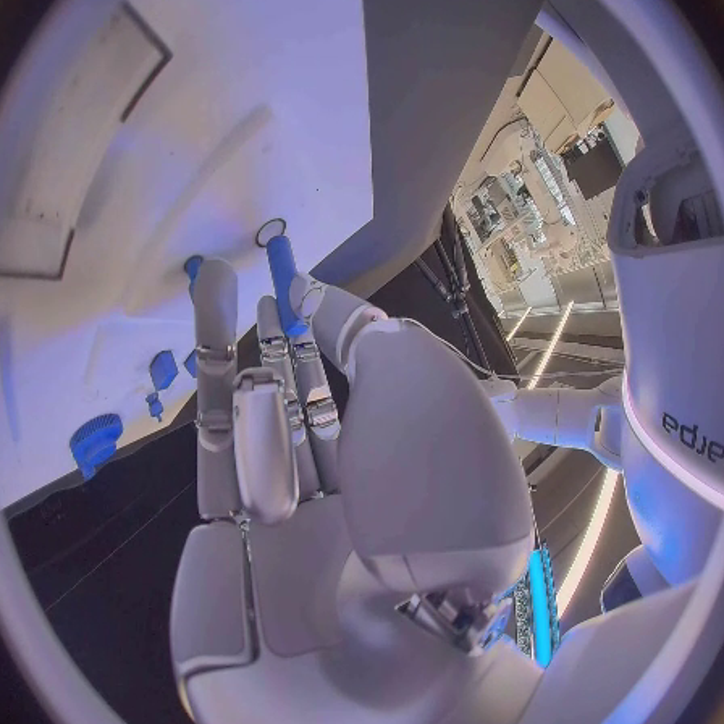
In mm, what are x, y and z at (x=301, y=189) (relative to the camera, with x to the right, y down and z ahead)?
(-37, -84, 115)

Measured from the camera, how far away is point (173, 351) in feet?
0.447

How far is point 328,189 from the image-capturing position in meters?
0.132

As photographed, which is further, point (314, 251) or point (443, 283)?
point (443, 283)

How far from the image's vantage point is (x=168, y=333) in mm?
119

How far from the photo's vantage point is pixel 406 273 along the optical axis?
0.641 metres

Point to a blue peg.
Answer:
(282, 282)

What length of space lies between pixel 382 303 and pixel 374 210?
436mm

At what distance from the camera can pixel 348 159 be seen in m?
0.117

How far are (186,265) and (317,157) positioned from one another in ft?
0.284

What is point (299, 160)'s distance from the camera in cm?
9.5

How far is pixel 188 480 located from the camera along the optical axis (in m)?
0.635

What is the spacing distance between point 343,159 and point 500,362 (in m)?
1.552

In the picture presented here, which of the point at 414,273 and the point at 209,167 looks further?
the point at 414,273

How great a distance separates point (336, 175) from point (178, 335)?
0.485 feet

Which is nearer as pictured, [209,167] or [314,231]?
[209,167]

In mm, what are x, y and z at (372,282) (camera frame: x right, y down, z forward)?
(24, -149, 494)

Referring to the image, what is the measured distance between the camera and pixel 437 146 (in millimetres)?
158
